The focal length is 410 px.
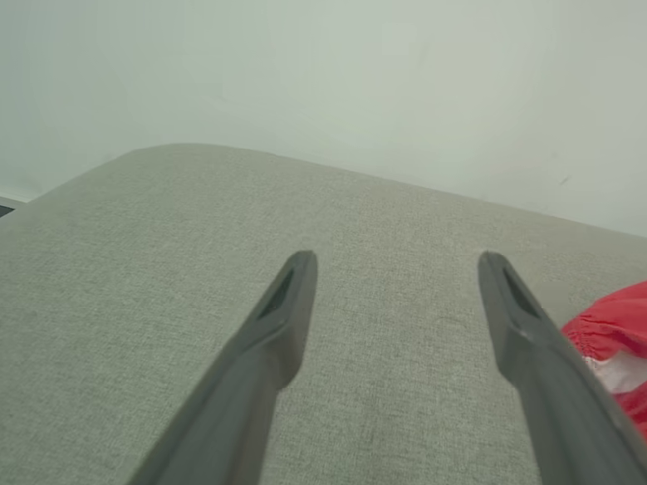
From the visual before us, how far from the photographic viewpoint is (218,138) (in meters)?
0.700

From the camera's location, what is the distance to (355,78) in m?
0.605

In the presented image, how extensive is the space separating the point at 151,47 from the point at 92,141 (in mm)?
211

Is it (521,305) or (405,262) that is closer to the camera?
(521,305)

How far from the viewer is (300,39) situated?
1.960 feet

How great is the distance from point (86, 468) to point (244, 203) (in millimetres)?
237

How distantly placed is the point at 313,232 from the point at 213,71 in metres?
0.429

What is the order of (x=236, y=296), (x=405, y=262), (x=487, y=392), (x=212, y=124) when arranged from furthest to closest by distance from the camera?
(x=212, y=124), (x=405, y=262), (x=236, y=296), (x=487, y=392)

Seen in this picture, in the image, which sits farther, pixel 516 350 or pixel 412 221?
pixel 412 221

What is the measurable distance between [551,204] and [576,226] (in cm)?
22.7

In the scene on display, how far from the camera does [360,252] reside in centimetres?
32.0

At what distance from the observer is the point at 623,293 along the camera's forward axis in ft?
0.797

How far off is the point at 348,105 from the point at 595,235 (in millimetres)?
398

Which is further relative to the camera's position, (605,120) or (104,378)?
(605,120)

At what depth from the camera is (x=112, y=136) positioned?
0.741m

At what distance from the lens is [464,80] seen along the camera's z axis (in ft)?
1.865

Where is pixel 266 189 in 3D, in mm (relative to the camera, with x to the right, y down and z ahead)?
(-55, -52, 406)

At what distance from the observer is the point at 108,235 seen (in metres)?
0.327

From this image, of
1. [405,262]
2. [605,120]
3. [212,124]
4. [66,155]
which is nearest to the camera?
[405,262]

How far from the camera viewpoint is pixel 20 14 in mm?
672

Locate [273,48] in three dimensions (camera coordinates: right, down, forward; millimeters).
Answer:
(-72, -288, 613)

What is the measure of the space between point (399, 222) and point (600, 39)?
426mm

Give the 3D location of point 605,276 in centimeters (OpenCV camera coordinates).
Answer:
(25.3, 3.0, 32.6)
